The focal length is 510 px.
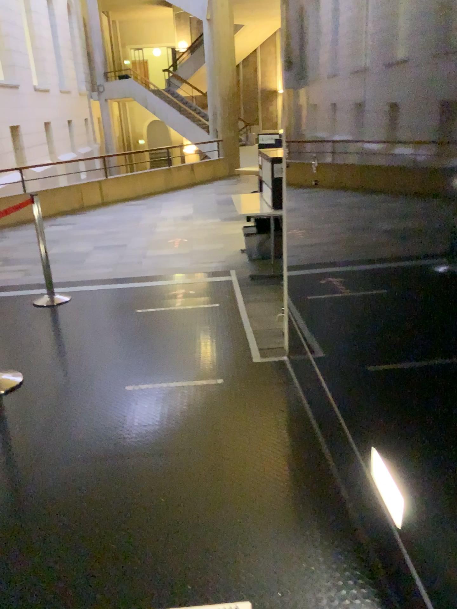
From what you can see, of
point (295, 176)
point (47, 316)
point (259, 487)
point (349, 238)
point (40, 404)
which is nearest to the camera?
point (349, 238)

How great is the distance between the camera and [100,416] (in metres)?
2.71

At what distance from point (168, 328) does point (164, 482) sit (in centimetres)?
189

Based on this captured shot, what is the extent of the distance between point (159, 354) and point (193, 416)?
0.90 metres

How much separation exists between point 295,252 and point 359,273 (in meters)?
0.83

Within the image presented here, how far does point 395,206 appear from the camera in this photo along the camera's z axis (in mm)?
1272

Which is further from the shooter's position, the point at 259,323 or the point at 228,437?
the point at 259,323

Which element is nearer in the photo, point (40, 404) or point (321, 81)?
point (321, 81)

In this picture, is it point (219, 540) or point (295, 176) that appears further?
point (295, 176)

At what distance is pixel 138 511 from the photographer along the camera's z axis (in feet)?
6.57

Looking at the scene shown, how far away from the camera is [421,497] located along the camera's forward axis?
4.07ft

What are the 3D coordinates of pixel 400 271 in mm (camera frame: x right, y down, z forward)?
(448, -69, 1316)

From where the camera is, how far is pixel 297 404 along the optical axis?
276 cm

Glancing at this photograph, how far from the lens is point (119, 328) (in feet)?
13.2

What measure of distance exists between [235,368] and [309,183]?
1436 mm

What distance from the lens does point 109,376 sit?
10.5ft

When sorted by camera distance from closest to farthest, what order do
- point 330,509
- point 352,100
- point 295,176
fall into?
point 352,100
point 330,509
point 295,176

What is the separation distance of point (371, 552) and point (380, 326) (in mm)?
809

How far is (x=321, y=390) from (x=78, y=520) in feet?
3.91

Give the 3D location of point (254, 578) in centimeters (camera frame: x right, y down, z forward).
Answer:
(9, 92, 166)

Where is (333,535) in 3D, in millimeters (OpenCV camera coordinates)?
(382, 857, 1828)

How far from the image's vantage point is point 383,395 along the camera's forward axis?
1.51m

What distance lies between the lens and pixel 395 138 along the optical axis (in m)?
1.23
